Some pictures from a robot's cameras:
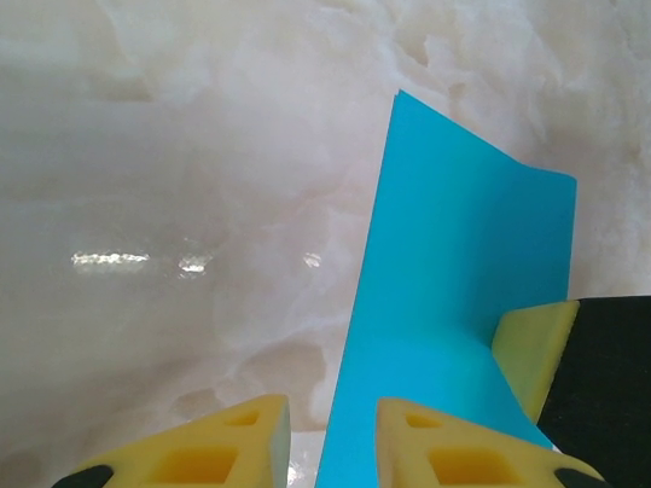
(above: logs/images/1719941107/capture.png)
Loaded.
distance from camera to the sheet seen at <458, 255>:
0.16 metres
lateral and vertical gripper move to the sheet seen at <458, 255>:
right 0.04 metres; up 0.00 metres
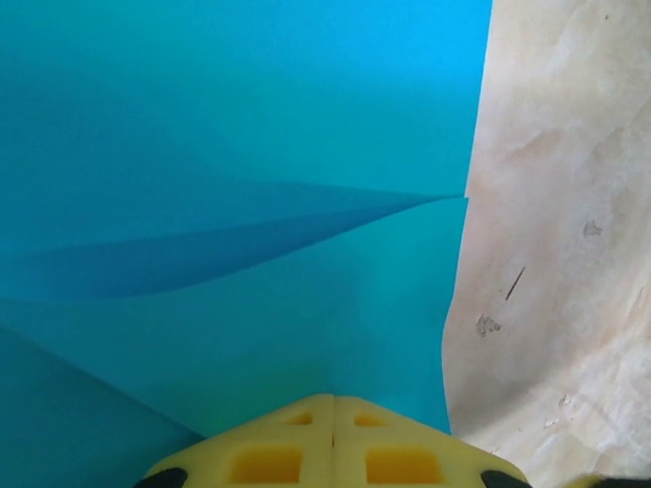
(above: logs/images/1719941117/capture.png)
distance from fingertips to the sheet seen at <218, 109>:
0.06 metres
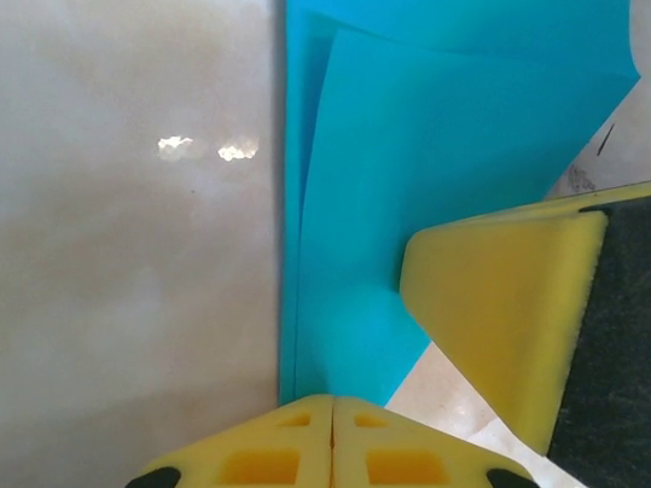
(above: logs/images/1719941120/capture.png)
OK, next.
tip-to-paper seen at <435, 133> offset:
right 0.02 metres; up 0.05 metres; forward 0.03 metres
